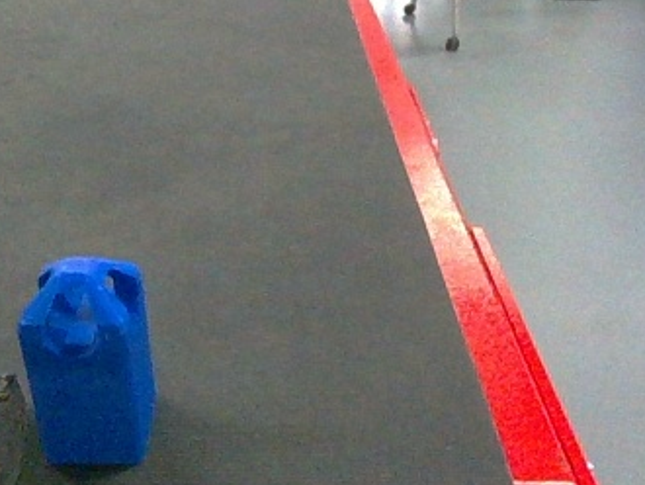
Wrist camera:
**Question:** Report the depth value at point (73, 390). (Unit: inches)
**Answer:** 12.9in.

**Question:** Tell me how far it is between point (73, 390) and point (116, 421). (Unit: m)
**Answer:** 0.025m.

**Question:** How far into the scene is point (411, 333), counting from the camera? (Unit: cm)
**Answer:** 44.5cm.

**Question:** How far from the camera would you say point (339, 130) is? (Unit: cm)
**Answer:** 68.8cm.

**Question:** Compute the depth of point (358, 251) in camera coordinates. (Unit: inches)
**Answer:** 20.3in.

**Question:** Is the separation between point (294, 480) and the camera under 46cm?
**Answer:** Yes.

